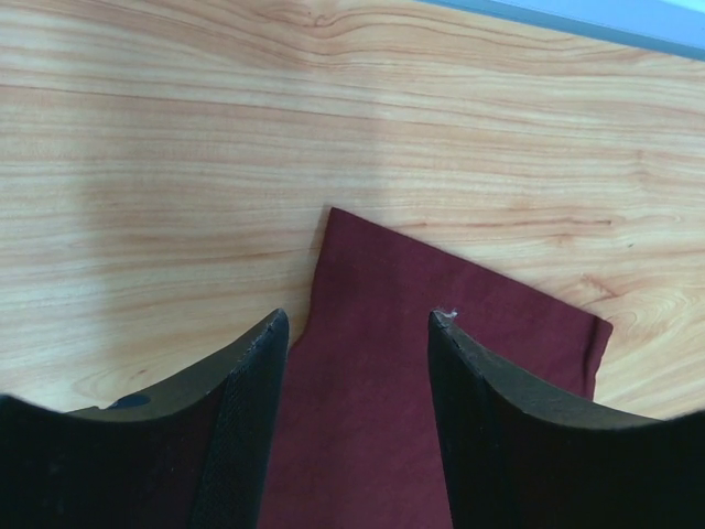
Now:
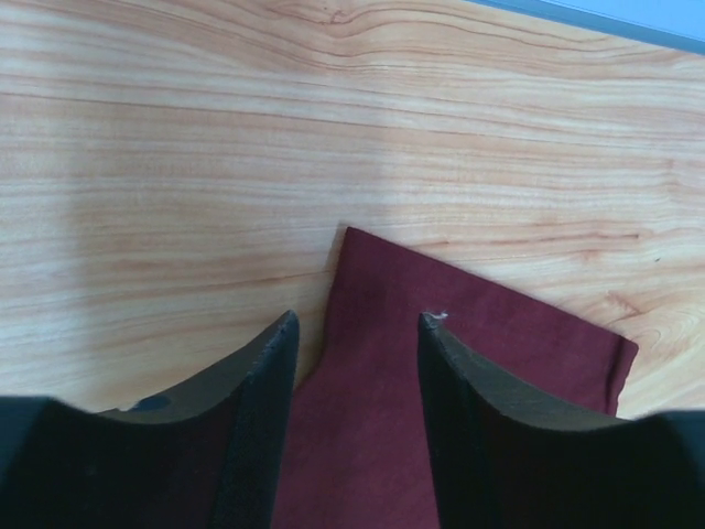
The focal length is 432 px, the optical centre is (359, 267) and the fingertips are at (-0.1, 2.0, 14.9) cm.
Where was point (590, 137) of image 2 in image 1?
[560, 129]
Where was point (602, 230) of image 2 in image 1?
[574, 216]
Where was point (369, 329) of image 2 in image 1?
[353, 302]
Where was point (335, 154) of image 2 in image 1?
[320, 142]
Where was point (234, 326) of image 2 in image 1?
[229, 296]
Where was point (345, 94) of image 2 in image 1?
[328, 88]
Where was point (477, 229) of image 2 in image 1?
[454, 213]
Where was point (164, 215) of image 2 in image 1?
[167, 195]
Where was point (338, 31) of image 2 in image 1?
[321, 33]
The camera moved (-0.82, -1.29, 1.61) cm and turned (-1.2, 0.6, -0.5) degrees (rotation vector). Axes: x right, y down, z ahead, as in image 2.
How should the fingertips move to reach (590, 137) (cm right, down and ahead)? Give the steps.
In image 1: (560, 129)
Lens distortion: small
Without the rotation = (560, 129) rotated by (1.2, -0.6, 0.5) degrees = (557, 121)
Parallax in x = 557 - 590 = -33 px
Pixels from centre = 557 - 359 = 198 px
Depth = (focal length × move right - pixels from centre × move ahead) / parallax = (432 × (-0.82) - 198 × 1.61) / (-33) = (-354.24 - 318.78) / (-33) = -673.02 / (-33) = 20.4 cm
Right of the camera ≈ 11.1 cm
Down from the camera ≈ -6.3 cm
From the fingertips = (right, down, depth) - fingertips = (11.1, -6.3, 20.4) - (-0.1, 2.0, 14.9) = (11.2, -8.3, 5.5) cm
Would the fingertips close on that exact spot? no
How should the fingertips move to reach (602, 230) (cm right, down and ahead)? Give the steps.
In image 1: (574, 216)
Lens distortion: small
Without the rotation = (574, 216) rotated by (1.2, -0.6, 0.5) degrees = (569, 209)
Parallax in x = 569 - 602 = -33 px
Pixels from centre = 569 - 359 = 210 px
Depth = (focal length × move right - pixels from centre × move ahead) / parallax = (432 × (-0.82) - 210 × 1.61) / (-33) = (-354.24 - 338.1) / (-33) = -692.34 / (-33) = 21.0 cm
Right of the camera = (x - centre x) × depth / focal length = (602 - 359) × 21.0 / 432 = 11.8 cm
Down from the camera = (y - centre y) × depth / focal length = (230 - 267) × 21.0 / 432 = -1.8 cm
From the fingertips = (right, down, depth) - fingertips = (11.8, -1.8, 21.0) - (-0.1, 2.0, 14.9) = (11.9, -3.8, 6.1) cm
Would the fingertips close on that exact spot? no
